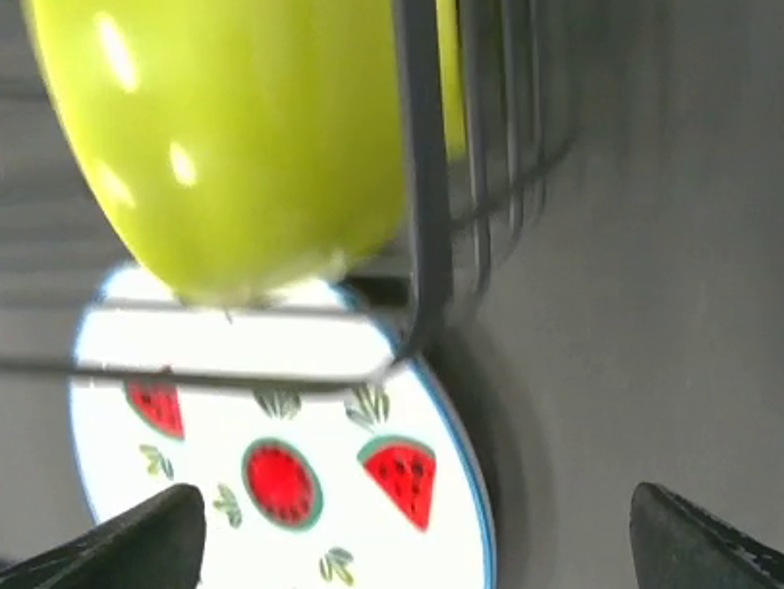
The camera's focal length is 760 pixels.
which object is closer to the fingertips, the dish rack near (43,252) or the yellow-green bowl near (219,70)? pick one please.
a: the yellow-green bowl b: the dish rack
a
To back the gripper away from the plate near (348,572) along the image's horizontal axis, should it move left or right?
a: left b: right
b
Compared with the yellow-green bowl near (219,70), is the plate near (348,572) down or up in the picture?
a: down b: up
a
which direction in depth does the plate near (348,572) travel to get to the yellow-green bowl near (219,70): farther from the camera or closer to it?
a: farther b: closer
b
